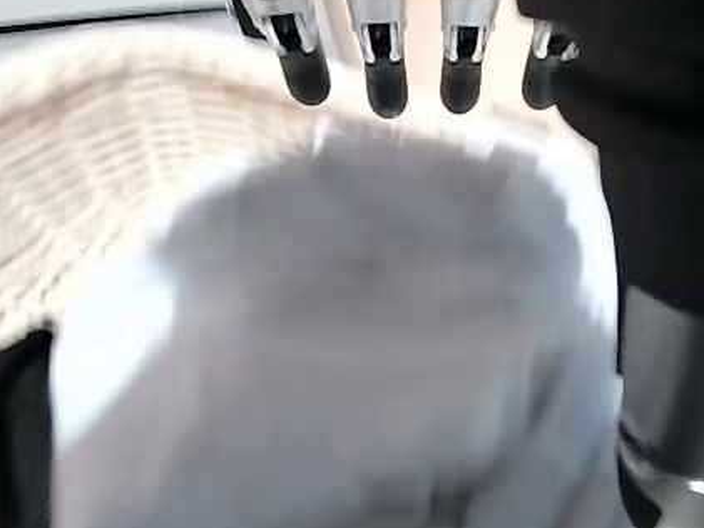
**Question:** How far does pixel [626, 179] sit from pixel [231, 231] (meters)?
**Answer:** 0.149 meters.

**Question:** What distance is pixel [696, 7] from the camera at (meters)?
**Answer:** 0.044 meters.

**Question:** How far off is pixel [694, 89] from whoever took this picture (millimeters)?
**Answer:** 48 millimeters.

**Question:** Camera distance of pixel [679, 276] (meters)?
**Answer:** 0.061 meters.

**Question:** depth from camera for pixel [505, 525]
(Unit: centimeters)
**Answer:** 11.6 centimeters.

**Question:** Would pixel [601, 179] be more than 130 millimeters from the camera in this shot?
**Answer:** No.

